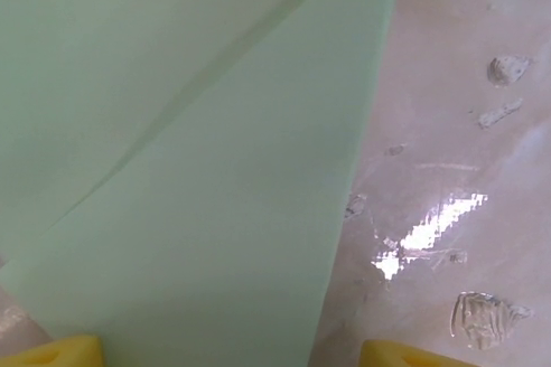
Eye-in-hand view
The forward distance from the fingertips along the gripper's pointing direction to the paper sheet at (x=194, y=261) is 0.5 in.
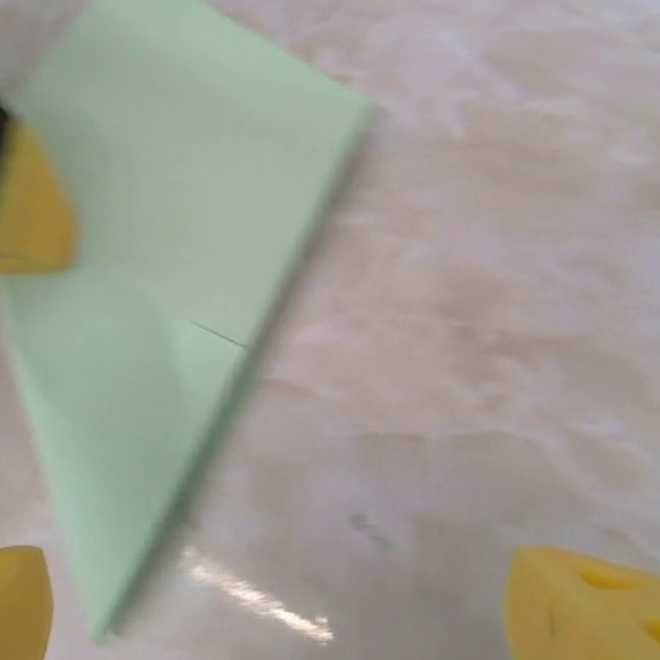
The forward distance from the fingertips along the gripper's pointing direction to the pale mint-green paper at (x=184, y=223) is 5.3 in.
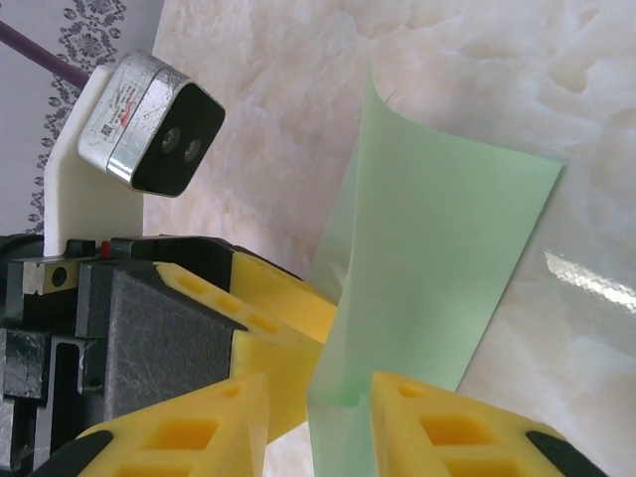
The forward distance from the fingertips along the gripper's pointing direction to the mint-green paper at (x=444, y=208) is 2.7 in.
